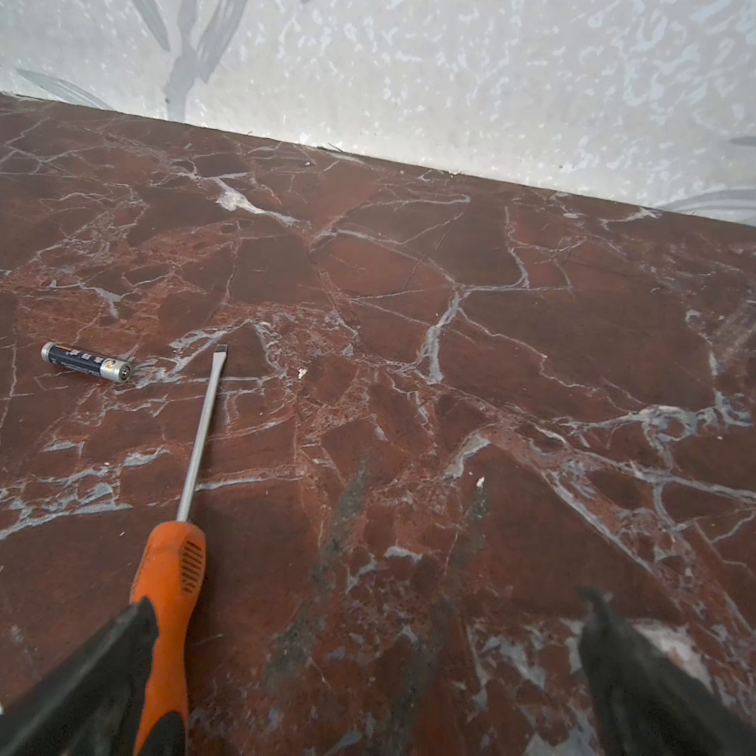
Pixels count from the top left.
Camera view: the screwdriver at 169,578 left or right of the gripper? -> left
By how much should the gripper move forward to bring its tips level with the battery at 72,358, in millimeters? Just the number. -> 132
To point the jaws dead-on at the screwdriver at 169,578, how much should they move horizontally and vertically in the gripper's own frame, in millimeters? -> left: 63; down: 31
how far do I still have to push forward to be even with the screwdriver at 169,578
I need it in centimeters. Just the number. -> 3.8
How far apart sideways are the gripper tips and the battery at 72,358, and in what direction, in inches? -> left: 5.5
